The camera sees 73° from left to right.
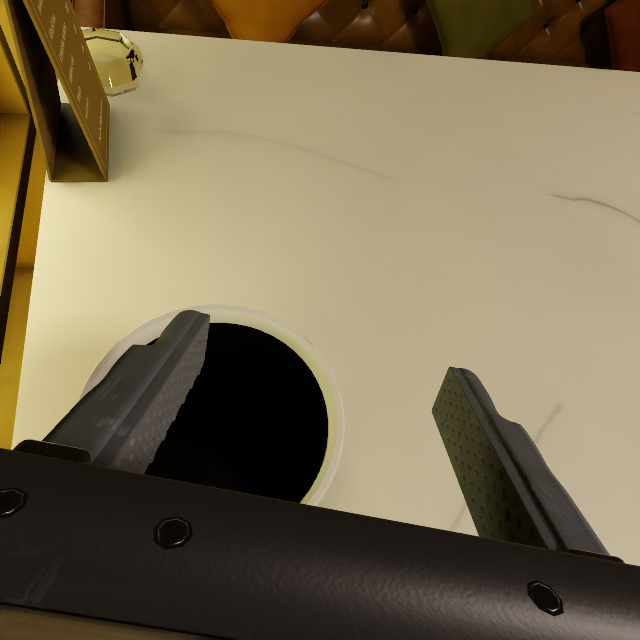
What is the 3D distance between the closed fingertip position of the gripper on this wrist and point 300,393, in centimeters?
12.4

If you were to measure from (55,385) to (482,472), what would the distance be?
1.100 feet

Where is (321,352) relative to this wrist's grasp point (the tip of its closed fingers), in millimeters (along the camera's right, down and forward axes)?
(-1, 14, 244)

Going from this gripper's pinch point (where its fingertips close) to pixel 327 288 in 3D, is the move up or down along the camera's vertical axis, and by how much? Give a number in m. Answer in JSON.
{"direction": "up", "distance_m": 0.048}

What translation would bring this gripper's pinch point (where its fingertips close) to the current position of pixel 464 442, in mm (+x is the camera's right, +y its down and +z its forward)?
(40, 20, -26)

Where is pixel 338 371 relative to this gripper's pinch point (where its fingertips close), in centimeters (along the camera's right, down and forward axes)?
(1.5, 3.1, 23.7)

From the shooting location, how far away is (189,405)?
33.1 centimetres

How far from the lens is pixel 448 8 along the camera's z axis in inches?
49.74

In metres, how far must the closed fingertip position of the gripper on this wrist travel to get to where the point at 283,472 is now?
0.206

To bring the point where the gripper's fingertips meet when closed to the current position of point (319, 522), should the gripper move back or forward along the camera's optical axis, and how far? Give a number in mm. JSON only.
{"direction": "back", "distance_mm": 91}

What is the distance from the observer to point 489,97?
2.347 ft

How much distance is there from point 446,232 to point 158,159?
0.348 m

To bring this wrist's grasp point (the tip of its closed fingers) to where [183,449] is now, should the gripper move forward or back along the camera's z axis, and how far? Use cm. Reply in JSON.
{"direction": "forward", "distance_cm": 17.2}

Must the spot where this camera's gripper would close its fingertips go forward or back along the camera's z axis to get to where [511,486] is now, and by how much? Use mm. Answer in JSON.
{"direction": "back", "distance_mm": 52}

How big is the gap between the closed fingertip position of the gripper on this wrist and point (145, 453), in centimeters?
7.0

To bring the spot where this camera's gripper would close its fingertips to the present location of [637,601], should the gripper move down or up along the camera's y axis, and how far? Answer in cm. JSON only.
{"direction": "down", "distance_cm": 2.4}

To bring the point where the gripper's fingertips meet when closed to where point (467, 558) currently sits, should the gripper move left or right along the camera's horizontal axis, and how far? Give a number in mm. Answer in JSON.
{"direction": "right", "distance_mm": 19}

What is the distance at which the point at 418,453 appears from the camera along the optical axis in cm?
36.1

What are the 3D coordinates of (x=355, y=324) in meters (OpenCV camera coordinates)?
(0.035, 0.004, 0.419)

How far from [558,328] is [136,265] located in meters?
0.444
